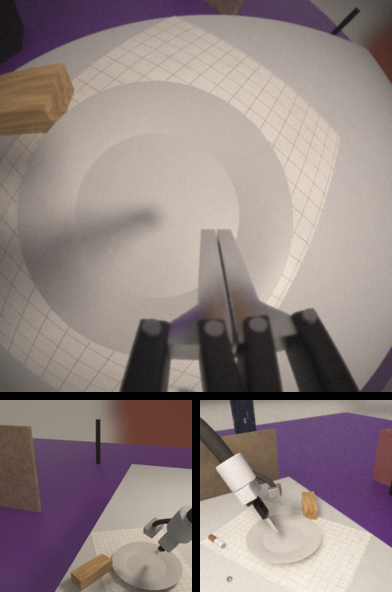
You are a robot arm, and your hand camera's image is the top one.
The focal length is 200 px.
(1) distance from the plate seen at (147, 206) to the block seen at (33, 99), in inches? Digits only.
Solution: 4.9
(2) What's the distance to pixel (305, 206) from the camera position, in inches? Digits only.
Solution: 7.0
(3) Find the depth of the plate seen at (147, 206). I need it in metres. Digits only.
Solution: 0.139
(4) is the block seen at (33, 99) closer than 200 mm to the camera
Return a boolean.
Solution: true
